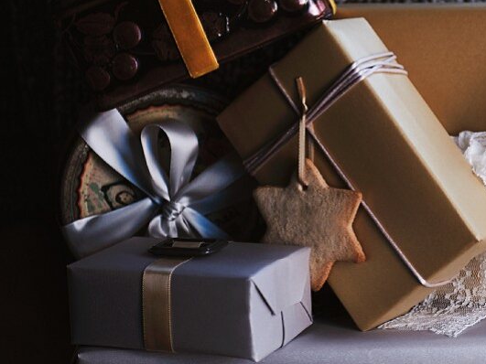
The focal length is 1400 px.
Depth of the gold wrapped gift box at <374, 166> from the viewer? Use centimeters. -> 82.5cm
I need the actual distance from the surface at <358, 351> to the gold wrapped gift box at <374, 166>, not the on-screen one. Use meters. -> 0.108m
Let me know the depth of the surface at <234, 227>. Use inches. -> 34.9in
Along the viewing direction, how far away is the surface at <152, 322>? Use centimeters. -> 79.7cm
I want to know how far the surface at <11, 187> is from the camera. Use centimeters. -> 107.5cm
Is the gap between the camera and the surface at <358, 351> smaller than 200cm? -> yes
